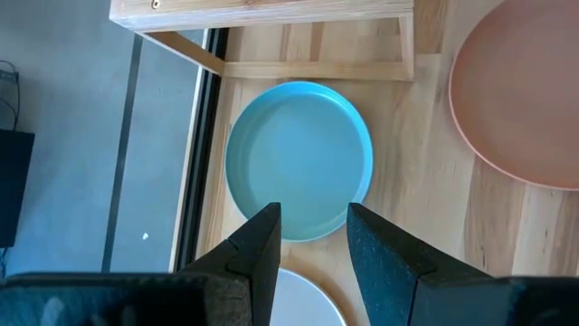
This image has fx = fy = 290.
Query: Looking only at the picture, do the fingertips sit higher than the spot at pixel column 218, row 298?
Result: yes
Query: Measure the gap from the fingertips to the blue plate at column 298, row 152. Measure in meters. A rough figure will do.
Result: ~0.25 m
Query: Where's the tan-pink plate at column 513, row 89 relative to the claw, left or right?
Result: right
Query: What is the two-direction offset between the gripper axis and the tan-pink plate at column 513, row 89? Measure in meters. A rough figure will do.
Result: right: 0.20 m and up: 0.03 m
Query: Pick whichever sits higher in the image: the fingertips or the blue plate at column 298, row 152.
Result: the blue plate at column 298, row 152
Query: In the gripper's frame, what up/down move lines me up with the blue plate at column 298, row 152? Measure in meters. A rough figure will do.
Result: down: 0.05 m
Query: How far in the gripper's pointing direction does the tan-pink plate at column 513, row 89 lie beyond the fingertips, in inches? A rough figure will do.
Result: ~7 in
